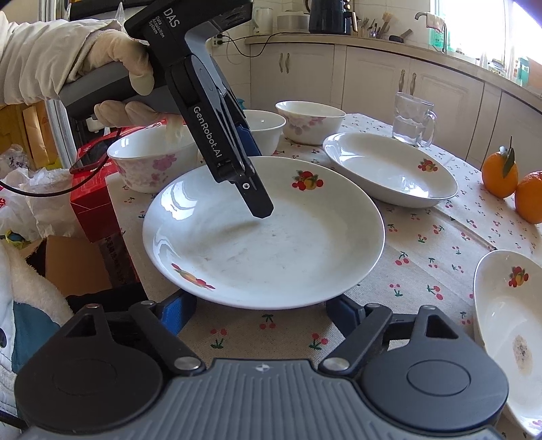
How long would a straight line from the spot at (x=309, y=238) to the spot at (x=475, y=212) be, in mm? 267mm.
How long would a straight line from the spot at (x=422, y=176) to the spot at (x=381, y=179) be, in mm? 73mm.
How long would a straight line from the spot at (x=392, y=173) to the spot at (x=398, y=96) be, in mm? 194mm.
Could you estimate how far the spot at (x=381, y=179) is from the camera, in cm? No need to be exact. 30cm.
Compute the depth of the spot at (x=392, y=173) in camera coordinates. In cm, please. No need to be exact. 31cm.
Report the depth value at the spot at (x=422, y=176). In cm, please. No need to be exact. 30cm.
